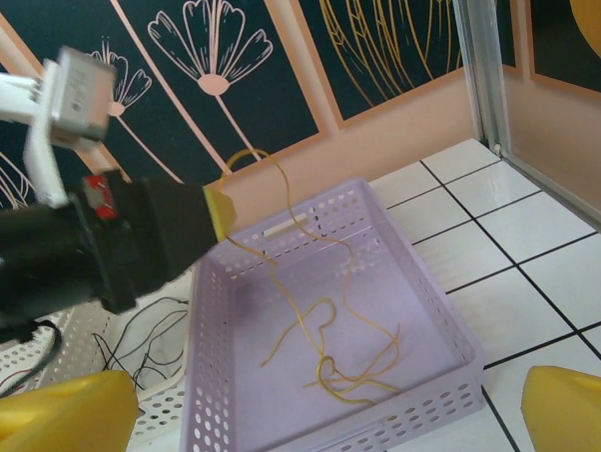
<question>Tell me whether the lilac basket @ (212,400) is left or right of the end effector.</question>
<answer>left</answer>
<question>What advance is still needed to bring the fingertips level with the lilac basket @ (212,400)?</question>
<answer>8.5 inches</answer>
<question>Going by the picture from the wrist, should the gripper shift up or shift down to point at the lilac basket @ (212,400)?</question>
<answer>down</answer>
